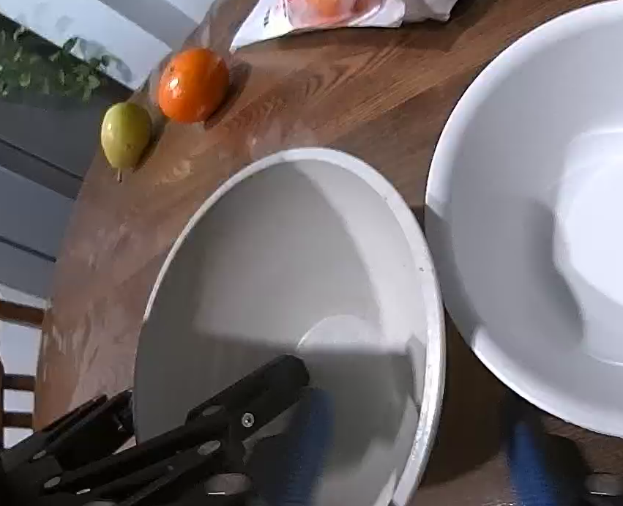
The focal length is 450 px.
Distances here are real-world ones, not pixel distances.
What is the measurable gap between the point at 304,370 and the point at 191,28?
1463 mm

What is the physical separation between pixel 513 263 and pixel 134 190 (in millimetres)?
398

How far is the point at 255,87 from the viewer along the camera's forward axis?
322 millimetres

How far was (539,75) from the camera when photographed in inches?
4.50

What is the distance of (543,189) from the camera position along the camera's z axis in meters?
0.131

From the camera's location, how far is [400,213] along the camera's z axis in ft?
0.357

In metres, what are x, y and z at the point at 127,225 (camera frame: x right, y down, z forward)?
(-0.180, -0.028, 0.412)

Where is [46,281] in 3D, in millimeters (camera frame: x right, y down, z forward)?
(-994, 84, 1469)

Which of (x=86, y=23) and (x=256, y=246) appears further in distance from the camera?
(x=86, y=23)

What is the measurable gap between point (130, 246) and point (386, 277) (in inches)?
12.04

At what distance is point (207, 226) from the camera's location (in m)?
0.182

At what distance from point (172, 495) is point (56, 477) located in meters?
0.053

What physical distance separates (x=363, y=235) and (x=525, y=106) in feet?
0.217

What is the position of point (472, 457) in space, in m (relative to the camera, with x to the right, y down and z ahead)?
(0.051, 0.067, 0.131)

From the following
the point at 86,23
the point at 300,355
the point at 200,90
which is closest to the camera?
the point at 300,355

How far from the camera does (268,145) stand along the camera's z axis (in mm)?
277

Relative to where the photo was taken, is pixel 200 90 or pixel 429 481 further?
pixel 200 90

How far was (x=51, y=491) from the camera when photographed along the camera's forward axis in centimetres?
11.2

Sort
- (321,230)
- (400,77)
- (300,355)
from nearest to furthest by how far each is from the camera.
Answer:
1. (321,230)
2. (300,355)
3. (400,77)

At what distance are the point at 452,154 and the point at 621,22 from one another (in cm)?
6.6

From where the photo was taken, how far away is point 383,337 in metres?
0.158

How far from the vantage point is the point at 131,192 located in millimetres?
436

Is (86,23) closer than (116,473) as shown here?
No
